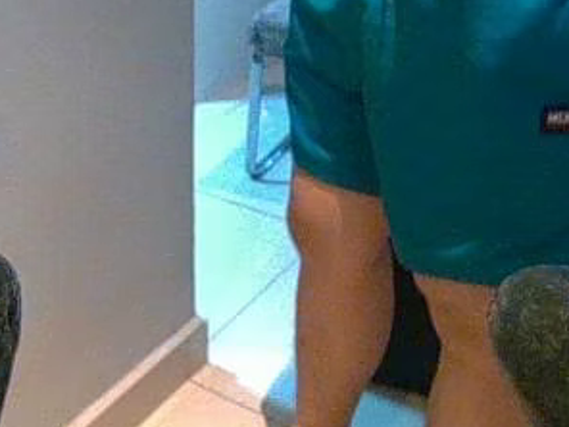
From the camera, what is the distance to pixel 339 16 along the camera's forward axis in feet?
2.147

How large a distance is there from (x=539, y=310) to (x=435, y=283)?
23.65 inches

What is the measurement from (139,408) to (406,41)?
69.3 centimetres

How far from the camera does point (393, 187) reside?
0.663 metres

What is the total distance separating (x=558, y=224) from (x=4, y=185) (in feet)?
1.674

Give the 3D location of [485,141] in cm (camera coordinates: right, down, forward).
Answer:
(14.3, -5.2, 58.4)

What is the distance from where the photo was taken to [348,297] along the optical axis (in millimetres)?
844

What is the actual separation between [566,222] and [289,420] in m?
0.657

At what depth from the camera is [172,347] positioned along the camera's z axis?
1.114 meters

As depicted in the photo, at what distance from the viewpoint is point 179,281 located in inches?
43.37

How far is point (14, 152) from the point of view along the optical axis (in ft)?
2.502

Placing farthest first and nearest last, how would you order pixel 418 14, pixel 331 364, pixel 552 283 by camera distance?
pixel 331 364 > pixel 418 14 > pixel 552 283

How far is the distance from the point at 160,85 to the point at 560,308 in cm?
87.5

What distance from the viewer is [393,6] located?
0.604 metres

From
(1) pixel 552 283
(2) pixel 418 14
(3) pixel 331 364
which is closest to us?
(1) pixel 552 283

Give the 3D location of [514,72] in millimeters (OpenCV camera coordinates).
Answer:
(155, -96, 553)

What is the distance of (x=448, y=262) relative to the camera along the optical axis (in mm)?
649

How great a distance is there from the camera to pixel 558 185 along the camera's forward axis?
0.583 meters

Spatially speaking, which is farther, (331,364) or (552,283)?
(331,364)

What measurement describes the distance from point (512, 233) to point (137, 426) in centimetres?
66.6

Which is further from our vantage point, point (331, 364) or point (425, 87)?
point (331, 364)

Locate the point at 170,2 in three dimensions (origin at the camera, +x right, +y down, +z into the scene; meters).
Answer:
(-0.134, -0.244, 0.904)
